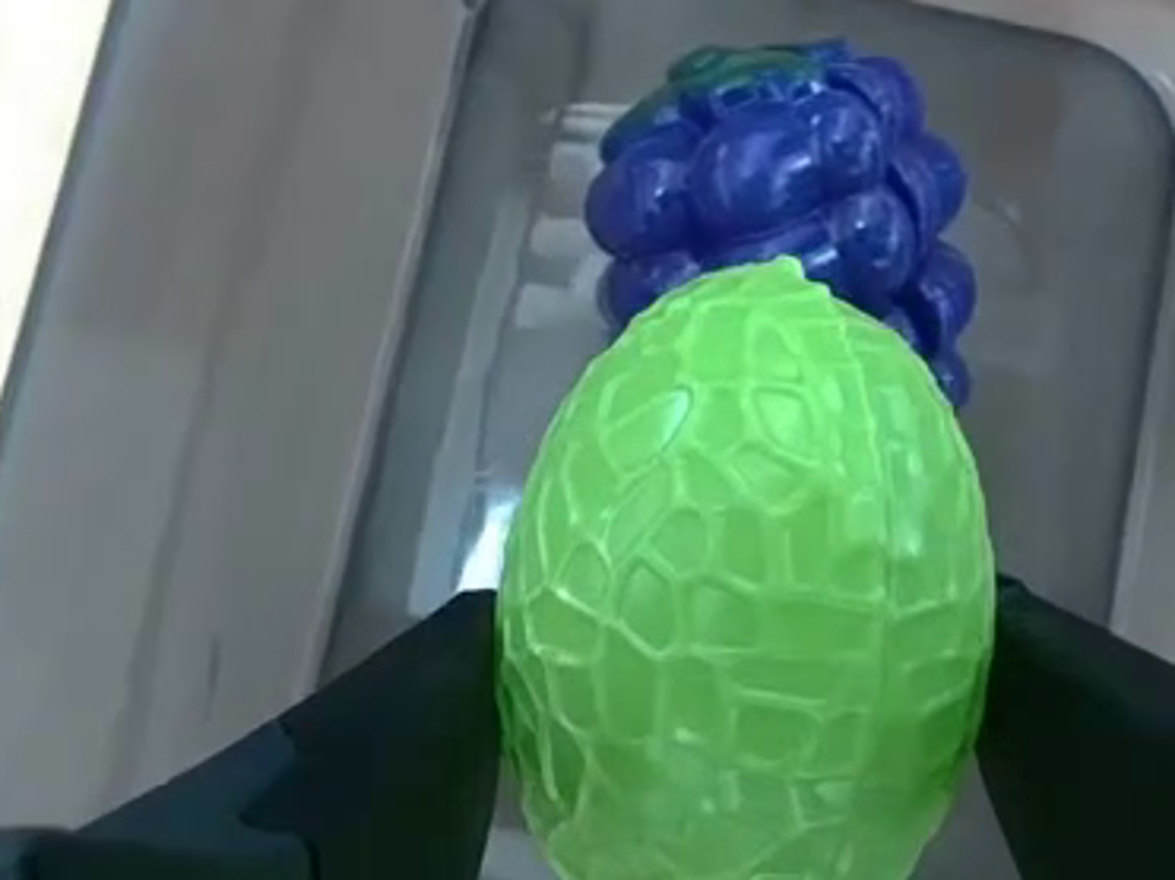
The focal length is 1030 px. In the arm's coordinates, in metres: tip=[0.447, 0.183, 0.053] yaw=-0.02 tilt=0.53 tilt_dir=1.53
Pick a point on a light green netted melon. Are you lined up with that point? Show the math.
Light green netted melon: pixel (742, 618)
Going straight down, the gripper lands at: (729, 632)
Gap right in the image ≈ -0.002 m
Gap up in the image ≈ 0.001 m
Image right, in the arm's axes = (cos(yaw), sin(yaw)) = (cos(-0.02), sin(-0.02)) = (1.000, -0.020)
Image up, in the arm's axes = (-sin(yaw), cos(yaw)) = (0.020, 1.000)
Move = gap right × image right + gap up × image up = -0.002 × (1.000, -0.020) + 0.001 × (0.020, 1.000) = (-0.002, 0.001) m
New position = tip + move = (0.447, 0.183) + (-0.002, 0.001) = (0.445, 0.184) m
Distance to move = √((-0.002)² + 0.001²) = 0.002 m
Lined up (within 0.02 m)? 0.002 < 0.02, so yes
